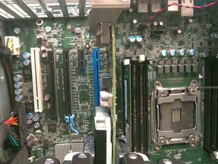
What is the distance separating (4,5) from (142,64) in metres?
0.181

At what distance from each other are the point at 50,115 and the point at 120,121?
0.328ft

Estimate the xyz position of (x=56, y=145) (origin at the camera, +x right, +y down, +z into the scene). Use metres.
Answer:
(-0.074, 0.089, 0.273)

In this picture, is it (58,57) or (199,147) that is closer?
(58,57)

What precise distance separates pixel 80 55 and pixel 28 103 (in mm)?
97

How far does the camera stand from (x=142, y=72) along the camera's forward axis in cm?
28.2

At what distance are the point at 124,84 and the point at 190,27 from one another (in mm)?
125

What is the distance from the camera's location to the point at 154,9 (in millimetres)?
263

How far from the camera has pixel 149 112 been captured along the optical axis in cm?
28.9

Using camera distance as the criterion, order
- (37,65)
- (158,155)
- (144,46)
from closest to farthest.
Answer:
(37,65) < (144,46) < (158,155)

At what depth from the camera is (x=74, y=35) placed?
0.266m

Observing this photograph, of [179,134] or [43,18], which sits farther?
[179,134]

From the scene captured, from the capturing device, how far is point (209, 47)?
294 millimetres

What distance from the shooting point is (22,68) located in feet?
0.850

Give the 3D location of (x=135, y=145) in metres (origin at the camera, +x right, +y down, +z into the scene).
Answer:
(0.038, 0.092, 0.290)

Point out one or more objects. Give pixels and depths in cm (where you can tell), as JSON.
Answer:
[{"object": "motherboard", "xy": [70, 88], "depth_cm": 26.9}, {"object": "gpu", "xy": [102, 143]}]

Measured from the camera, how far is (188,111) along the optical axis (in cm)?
29.8

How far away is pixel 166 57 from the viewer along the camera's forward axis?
0.941 feet
